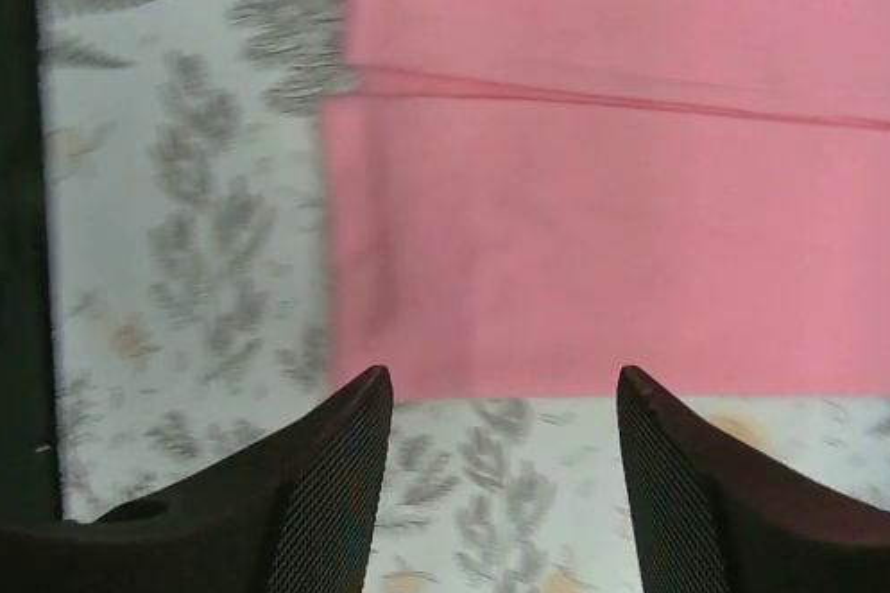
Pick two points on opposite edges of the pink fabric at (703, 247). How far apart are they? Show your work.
Real span ≈ 10.4 cm
Endpoints: (703, 117), (703, 391)
Span in pixels = 391 − 117 = 274 px
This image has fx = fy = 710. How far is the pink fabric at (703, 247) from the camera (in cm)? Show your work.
Distance from the camera = focal length × real span ÷ span in pixels = 710 × 10.4 ÷ 274 = 26.9 cm
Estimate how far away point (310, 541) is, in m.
0.092
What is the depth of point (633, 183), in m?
0.252
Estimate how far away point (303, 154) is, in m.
0.227
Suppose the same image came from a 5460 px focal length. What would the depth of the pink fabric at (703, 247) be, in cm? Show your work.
Distance from the camera = focal length × real span ÷ span in pixels = 5460 × 10.4 ÷ 274 = 207.2 cm
